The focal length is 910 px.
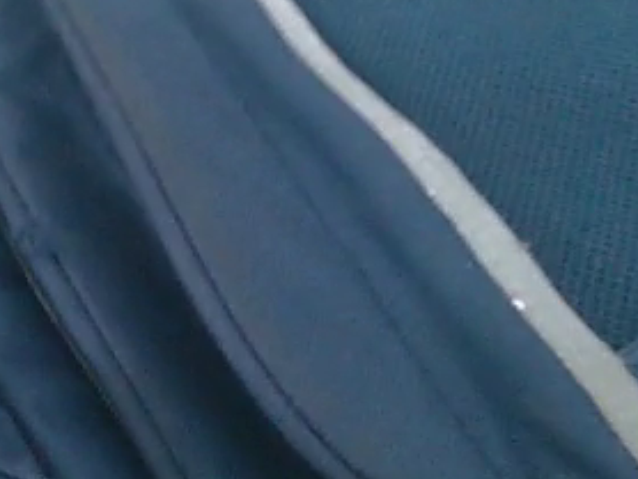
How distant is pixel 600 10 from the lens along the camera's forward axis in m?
0.23

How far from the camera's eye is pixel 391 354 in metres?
0.20

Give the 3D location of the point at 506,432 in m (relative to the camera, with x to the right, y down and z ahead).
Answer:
(0.036, 0.038, 0.187)

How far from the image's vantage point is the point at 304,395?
190 millimetres

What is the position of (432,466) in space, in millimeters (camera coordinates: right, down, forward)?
(22, 44, 183)

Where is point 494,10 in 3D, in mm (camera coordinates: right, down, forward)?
(42, -57, 235)

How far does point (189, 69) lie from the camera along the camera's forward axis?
23.4 centimetres

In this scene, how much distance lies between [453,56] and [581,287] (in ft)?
0.22

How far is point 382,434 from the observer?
7.34 inches

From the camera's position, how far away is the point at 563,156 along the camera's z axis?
8.40 inches

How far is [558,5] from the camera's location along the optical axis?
9.15 inches

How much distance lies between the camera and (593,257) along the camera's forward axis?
7.93 inches

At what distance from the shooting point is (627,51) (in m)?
0.22
